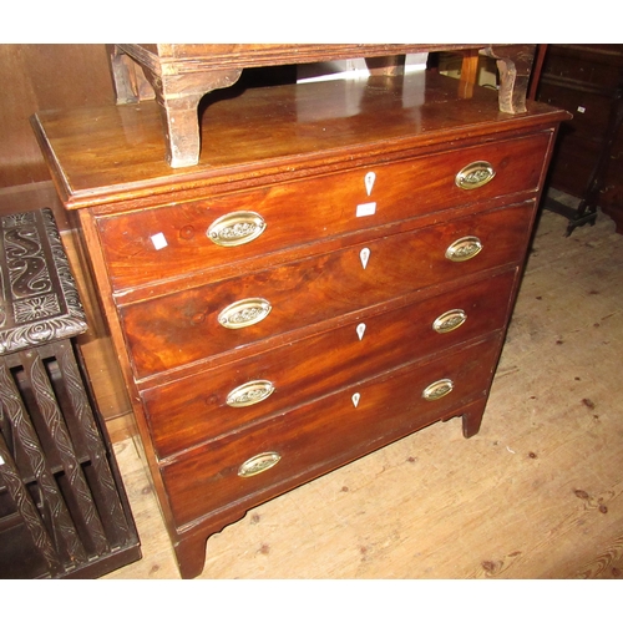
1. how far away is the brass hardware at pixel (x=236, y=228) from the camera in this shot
About 1.29 metres
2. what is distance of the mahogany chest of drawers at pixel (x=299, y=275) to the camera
About 1.42 metres
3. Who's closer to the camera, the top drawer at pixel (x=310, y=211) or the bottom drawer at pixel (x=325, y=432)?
The top drawer
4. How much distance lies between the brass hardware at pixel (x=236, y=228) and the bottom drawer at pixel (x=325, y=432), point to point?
About 0.62 metres
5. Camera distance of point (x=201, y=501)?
About 1.60 metres
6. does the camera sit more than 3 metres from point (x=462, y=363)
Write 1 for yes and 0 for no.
0
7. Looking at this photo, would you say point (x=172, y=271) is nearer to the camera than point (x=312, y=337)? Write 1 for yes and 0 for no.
1
